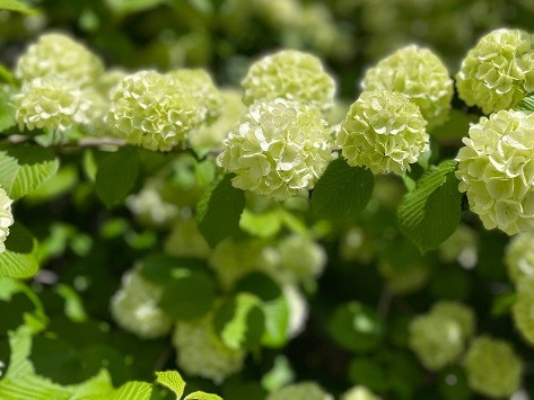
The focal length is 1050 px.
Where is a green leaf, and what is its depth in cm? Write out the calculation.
Position in the image: (431, 207)
Endpoints: (419, 249), (449, 160)
Size in pixels = sqrt((449 - 419)^2 + (249 - 160)^2) = 94 px
True size ≈ 5.4 cm
Distance from the camera = focal length * true size / size in pixels = 1050 * 5.4 / 94 = 60.3 cm
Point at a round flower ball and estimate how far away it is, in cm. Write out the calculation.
Position in the image: (515, 170)
Endpoints: (514, 110), (515, 233)
Size in pixels = sqrt((515 - 514)^2 + (233 - 110)^2) = 123 px
True size ≈ 6.7 cm
Distance from the camera = focal length * true size / size in pixels = 1050 * 6.7 / 123 = 57.2 cm
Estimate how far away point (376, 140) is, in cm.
59.2
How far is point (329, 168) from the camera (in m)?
0.616
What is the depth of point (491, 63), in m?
0.625
